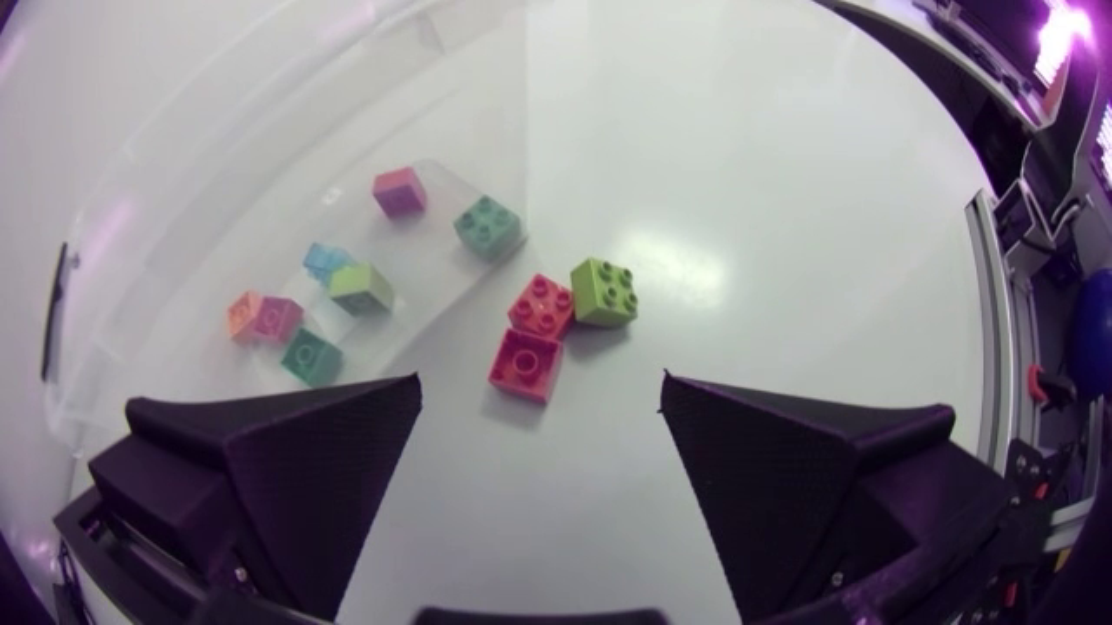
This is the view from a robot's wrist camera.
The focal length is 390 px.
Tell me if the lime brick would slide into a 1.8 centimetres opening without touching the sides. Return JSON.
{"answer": false}

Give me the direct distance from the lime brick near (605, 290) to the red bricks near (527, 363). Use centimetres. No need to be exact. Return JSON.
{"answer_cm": 6}

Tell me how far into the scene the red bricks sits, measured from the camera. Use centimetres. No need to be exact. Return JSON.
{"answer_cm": 21}

